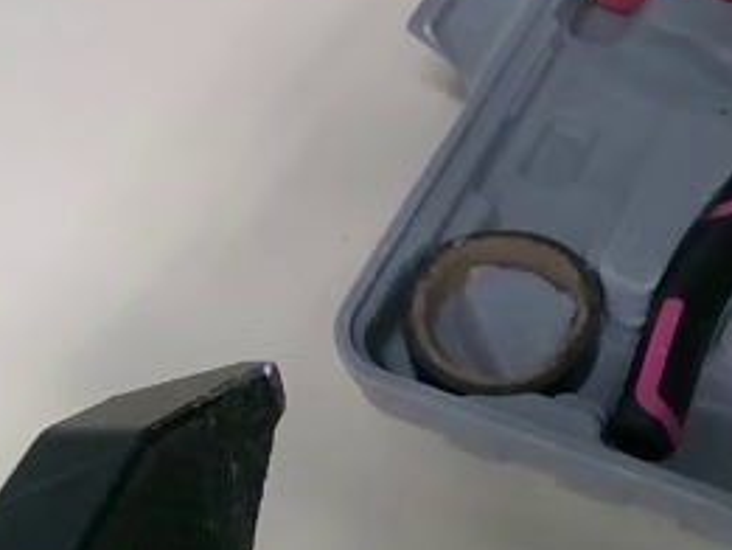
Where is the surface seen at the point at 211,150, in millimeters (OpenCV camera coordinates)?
(-37, -31, 283)

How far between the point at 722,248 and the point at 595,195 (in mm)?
35

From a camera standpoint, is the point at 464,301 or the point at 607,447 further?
the point at 464,301

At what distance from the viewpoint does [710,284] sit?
22.1 cm

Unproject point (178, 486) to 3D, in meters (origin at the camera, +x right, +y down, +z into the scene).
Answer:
(-0.013, 0.015, 0.080)

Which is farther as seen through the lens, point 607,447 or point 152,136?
point 152,136

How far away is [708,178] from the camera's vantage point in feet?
0.807

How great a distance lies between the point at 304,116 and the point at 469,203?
5.8cm

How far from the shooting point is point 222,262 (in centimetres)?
26.2

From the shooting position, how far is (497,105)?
10.27 inches

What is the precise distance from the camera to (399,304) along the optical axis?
237 mm

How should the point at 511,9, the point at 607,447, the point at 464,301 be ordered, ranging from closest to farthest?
the point at 607,447 → the point at 464,301 → the point at 511,9

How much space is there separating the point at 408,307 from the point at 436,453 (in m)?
0.032

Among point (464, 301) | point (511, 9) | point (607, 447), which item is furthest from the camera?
point (511, 9)

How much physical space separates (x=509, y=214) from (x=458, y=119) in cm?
2.6

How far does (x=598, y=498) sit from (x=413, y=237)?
0.232ft

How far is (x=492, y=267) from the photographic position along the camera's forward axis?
0.238m

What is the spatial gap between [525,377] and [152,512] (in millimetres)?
153

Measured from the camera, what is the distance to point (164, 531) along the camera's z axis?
77 millimetres

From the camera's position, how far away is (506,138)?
259mm

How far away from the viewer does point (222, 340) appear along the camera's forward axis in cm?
24.9

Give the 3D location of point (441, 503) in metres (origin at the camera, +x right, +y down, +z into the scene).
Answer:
(0.015, 0.045, 0.218)
